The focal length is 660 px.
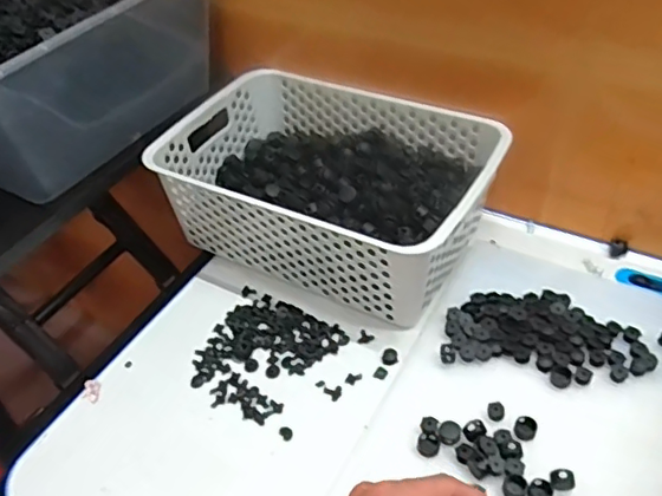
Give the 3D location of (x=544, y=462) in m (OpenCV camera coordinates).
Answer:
(0.157, 0.157, 0.486)

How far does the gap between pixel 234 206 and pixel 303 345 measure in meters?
0.142

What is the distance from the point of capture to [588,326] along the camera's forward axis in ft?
1.867

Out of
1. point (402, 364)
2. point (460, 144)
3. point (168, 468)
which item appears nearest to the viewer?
point (168, 468)

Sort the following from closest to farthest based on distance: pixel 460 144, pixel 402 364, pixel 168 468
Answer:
pixel 168 468, pixel 402 364, pixel 460 144

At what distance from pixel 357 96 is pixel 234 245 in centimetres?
20.7

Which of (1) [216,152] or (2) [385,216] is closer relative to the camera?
(2) [385,216]

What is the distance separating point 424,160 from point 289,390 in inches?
10.68

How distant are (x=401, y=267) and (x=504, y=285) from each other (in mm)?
118

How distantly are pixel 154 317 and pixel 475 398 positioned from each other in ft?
1.029

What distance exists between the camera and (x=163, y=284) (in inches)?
31.90

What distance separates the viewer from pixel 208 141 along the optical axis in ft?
2.353

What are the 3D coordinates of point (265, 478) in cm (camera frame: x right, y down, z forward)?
(-5.0, 17.7, 50.6)

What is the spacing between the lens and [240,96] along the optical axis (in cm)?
73.6

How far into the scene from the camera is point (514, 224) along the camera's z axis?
0.691 metres

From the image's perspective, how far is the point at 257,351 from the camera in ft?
1.950

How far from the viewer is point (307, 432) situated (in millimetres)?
532

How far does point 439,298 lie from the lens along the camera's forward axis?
623mm

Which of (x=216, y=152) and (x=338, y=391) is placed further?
(x=216, y=152)

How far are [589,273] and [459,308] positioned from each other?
0.144m

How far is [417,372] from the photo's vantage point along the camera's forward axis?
22.18 inches

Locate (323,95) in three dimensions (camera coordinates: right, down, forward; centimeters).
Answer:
(-0.8, -16.8, 72.6)

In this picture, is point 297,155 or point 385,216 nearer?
point 385,216
